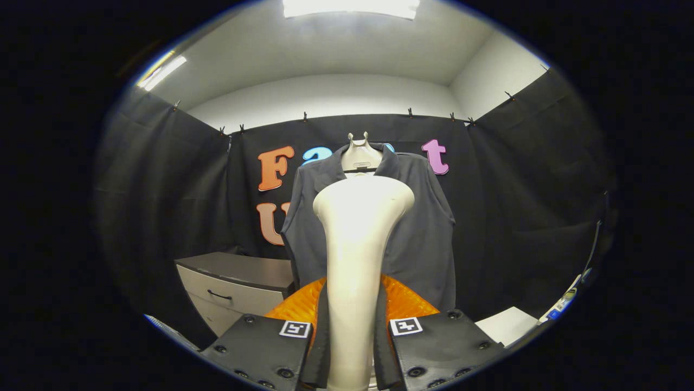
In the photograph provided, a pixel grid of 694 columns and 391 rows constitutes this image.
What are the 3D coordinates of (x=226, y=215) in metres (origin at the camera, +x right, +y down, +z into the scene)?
(-0.957, 0.111, 1.118)

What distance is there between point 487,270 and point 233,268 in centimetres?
144.5

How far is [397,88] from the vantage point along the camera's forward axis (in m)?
1.90

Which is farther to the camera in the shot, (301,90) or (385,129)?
(301,90)

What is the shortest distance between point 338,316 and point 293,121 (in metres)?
1.55

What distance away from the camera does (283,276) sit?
0.49m

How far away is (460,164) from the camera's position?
110.5 centimetres

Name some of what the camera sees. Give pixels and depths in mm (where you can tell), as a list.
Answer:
- pale hanger (359, 155)
- shirt (423, 228): 433 mm
- steamer (355, 260): 111 mm
- cabinet (233, 288): 401 mm

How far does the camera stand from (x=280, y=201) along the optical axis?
3.876 ft

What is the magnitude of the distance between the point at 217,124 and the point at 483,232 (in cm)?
327.6

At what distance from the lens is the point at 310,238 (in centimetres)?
44.8

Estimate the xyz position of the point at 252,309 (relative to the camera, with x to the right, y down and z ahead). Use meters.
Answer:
(-0.306, 0.380, 0.387)

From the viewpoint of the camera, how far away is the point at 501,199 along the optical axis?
2.923 feet

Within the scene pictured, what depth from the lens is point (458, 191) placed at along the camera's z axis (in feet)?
3.52

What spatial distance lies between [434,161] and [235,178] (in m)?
1.52

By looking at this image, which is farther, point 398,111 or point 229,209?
point 398,111

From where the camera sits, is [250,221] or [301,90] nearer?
[250,221]

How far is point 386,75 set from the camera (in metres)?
1.97
